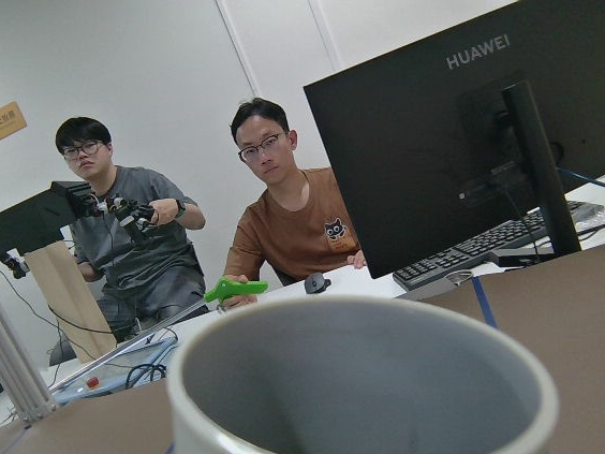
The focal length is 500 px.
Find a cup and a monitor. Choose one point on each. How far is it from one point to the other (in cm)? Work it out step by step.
Cup: pixel (360, 408), depth ~ 15.2 cm
Monitor: pixel (468, 140), depth ~ 76.9 cm
Gap in the image plane ~ 33.4 cm
Depth gap = 76.9 - 15.2 = 61.7 cm
Distance = sqrt(gap in the image plane**2 + depth gap**2) = sqrt(33.4**2 + 61.7**2) = 70.2 cm
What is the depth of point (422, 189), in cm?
77.4
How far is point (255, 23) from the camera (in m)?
2.461
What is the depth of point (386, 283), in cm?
116.7
